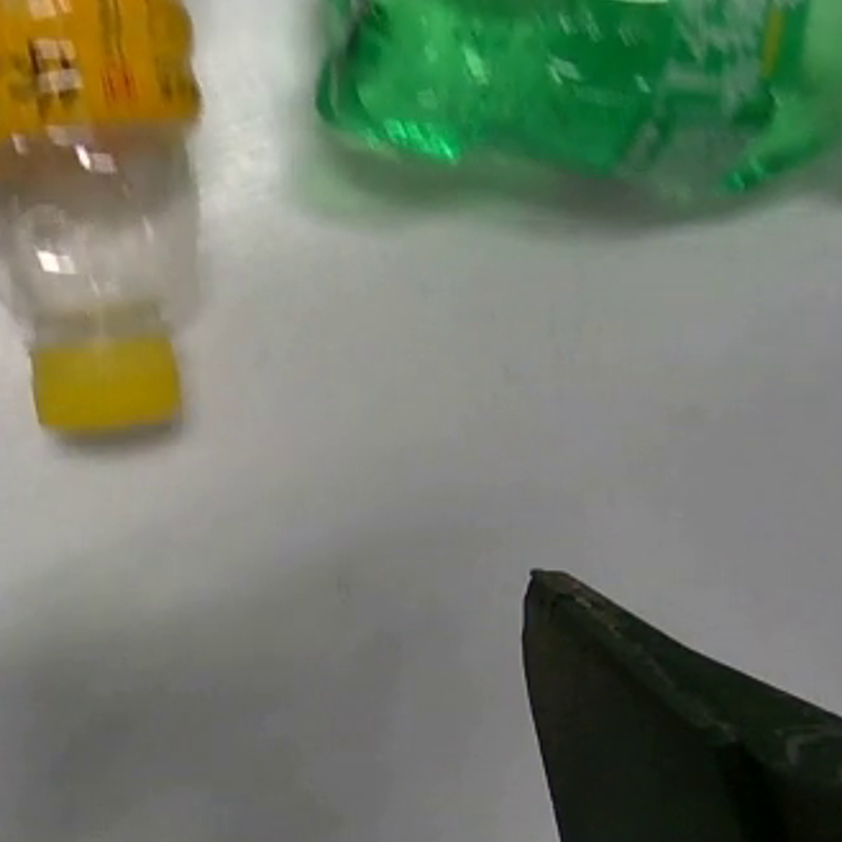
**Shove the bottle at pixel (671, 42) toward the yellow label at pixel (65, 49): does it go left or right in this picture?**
Left.

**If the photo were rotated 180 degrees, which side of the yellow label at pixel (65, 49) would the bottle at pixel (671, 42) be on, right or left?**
Left.

